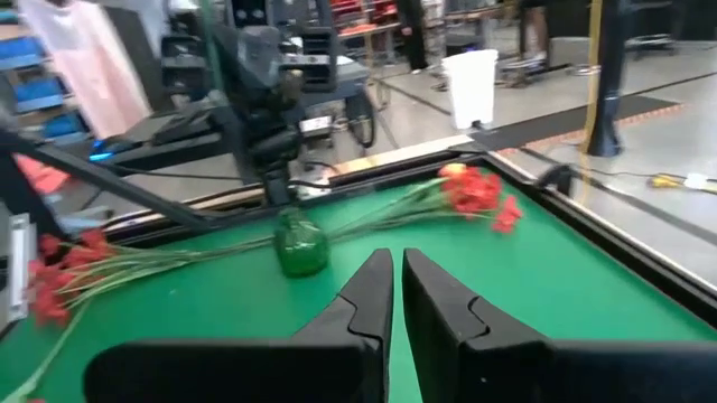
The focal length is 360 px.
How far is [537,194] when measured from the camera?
1.751ft

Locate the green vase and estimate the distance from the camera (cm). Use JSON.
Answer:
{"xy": [300, 246], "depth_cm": 45.8}

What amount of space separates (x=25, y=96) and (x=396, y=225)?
17.933 feet

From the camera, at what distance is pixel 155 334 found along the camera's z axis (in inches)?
16.78

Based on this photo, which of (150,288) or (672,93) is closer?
(150,288)

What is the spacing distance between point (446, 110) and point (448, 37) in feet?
5.630

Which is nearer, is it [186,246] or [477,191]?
[477,191]

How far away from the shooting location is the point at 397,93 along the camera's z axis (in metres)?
5.302

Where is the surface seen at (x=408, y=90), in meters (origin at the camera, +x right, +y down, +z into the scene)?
(0.671, -1.684, 5.353)

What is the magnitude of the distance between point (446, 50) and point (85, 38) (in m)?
4.427

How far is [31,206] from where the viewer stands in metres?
0.535

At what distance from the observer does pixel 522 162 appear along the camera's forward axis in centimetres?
281.1

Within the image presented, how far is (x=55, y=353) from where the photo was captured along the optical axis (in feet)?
1.375

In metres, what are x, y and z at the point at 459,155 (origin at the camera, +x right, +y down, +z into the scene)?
(0.188, -0.096, 0.707)

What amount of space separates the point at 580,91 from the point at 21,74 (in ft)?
20.805

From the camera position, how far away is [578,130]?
3.166 meters

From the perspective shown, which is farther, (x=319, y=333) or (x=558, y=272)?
(x=558, y=272)

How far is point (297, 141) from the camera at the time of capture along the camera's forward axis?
22.35 inches
